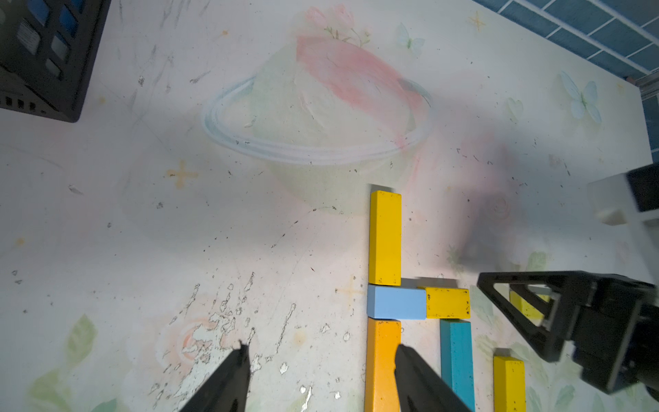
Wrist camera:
gripper to the wider yellow block near (509, 366): go left or go right? Answer in a sentence.
=> To line up with the wider yellow block near (509, 366), the gripper must shift right.
Fingertips: closer than 0.26 m to the blue block near (392, 302)?
=> yep
How far forward along the gripper's pointing direction does the wider yellow block near (509, 366) sit relative to the gripper's fingertips? Answer in a sentence.
=> In the gripper's forward direction, the gap from the tips to the wider yellow block near (509, 366) measures 0.099 m.
